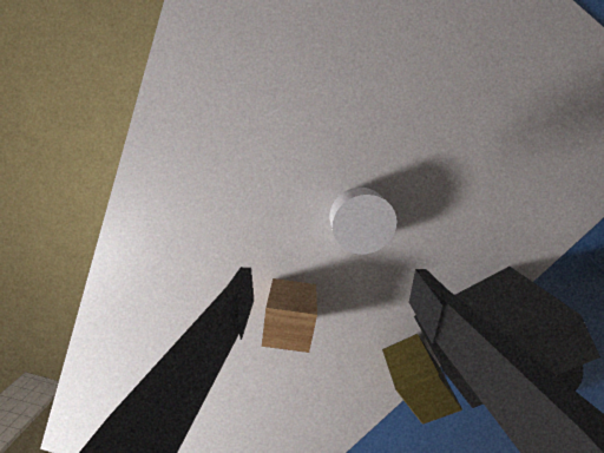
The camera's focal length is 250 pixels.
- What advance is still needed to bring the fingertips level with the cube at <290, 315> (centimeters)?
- 4 centimeters
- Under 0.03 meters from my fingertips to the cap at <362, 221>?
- no
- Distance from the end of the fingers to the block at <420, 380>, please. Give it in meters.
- 0.15 meters
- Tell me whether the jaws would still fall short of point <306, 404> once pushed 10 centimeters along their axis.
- no
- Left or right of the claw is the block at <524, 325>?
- right
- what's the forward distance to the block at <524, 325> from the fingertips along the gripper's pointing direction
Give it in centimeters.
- 3 centimeters
